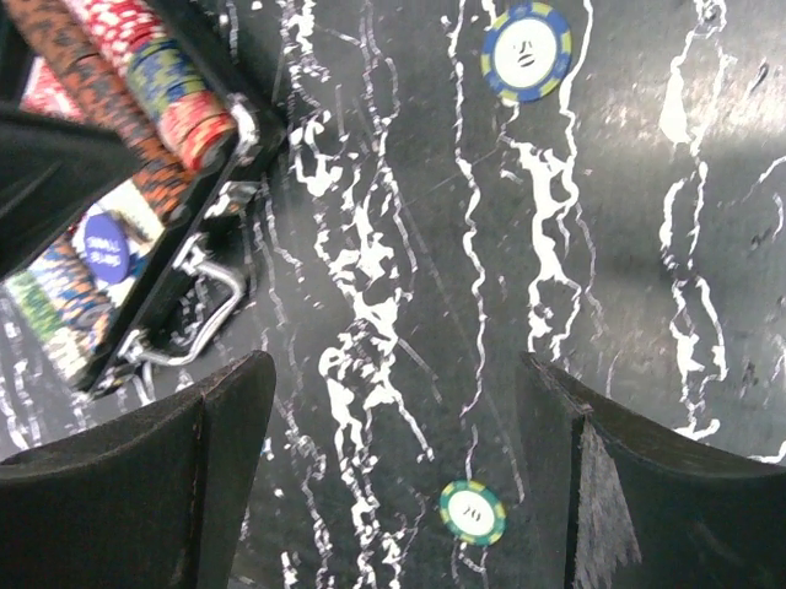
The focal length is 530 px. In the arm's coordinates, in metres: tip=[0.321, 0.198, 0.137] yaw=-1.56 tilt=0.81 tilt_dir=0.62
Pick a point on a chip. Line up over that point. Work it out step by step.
Chip: at (527, 48)
Spot straight below the gripper: (530, 283)
Gap right in the image ≈ -0.005 m
Gap up in the image ≈ 0.104 m
Image right, in the arm's axes = (cos(yaw), sin(yaw)) = (cos(-1.56), sin(-1.56)) = (0.011, -1.000)
Image up, in the arm's axes = (-sin(yaw), cos(yaw)) = (1.000, 0.011)
Move = gap right · image right + gap up · image up = -0.005 · (0.011, -1.000) + 0.104 · (1.000, 0.011) = (0.104, 0.006) m
Goal = tip + move = (0.321, 0.198) + (0.104, 0.006) = (0.425, 0.204) m
Length of the move = √(0.104² + 0.006²) = 0.104 m
Lined up before moving (within 0.02 m)? 0.104 ≥ 0.02, so no
